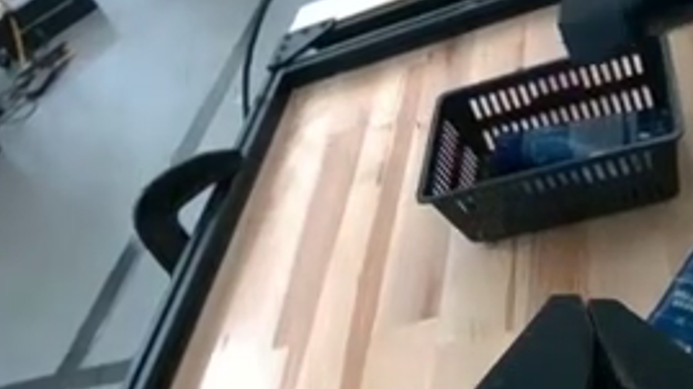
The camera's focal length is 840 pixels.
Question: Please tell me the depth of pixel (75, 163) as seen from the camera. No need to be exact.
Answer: 339 cm.

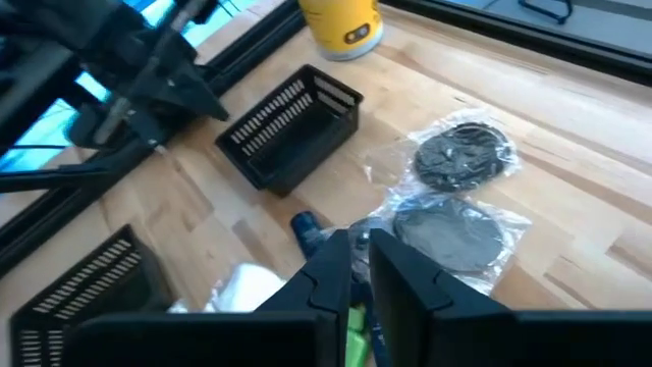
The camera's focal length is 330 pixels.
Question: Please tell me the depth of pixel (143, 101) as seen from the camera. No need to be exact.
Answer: 29 cm.

